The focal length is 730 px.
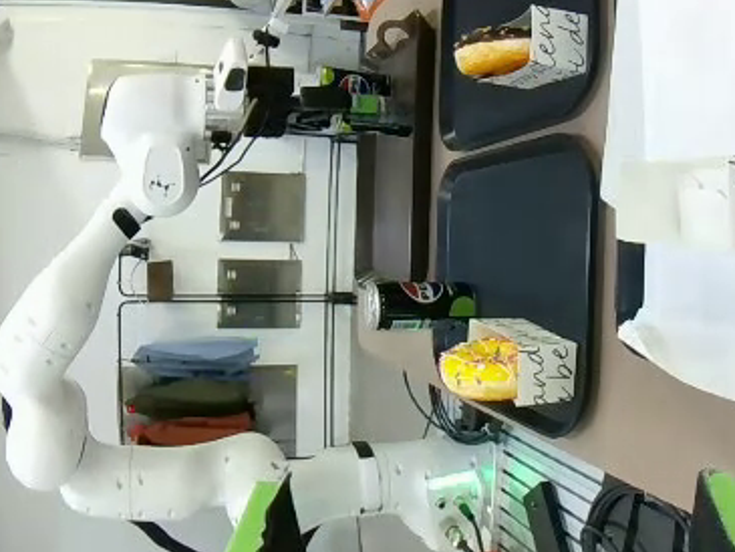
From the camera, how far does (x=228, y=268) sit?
4.372 m

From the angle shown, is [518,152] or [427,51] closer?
[518,152]

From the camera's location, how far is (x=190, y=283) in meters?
4.334

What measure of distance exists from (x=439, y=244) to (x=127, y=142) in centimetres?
40.1

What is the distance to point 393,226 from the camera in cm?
107.5

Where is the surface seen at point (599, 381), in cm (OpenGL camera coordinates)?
(18.6, -8.6, -56.4)

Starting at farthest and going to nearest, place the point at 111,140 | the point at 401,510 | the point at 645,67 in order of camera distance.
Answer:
the point at 401,510 > the point at 111,140 > the point at 645,67

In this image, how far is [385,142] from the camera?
112.4 centimetres

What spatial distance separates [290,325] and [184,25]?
1975 millimetres

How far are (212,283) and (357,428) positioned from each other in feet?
4.109

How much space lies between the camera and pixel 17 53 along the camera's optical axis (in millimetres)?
4063

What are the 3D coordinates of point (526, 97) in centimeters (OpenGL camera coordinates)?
(15.1, 17.4, -68.1)

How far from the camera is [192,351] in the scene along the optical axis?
14.136 feet

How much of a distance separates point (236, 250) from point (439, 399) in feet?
11.119

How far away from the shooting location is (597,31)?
56.0 cm

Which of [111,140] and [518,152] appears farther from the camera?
[111,140]

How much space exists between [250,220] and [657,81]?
4.058 meters

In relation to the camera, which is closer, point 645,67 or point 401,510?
point 645,67

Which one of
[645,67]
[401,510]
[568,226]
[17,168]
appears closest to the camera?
[645,67]

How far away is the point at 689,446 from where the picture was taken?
456 mm

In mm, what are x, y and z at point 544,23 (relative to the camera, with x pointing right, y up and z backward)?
(142, 210, -566)

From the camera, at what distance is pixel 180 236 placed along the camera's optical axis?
4315 mm

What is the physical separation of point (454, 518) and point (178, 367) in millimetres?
3472
